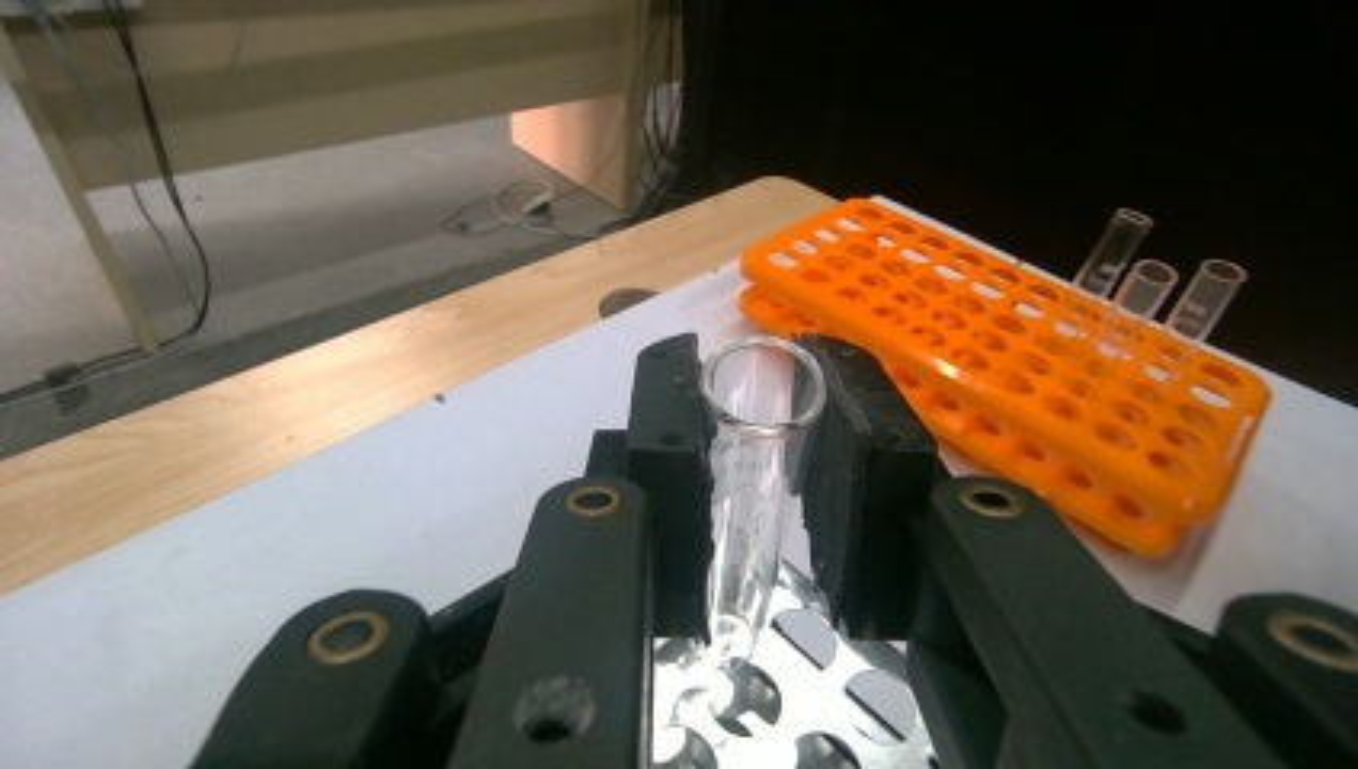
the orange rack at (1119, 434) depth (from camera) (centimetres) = 29.7
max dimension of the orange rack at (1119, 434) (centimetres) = 24.0
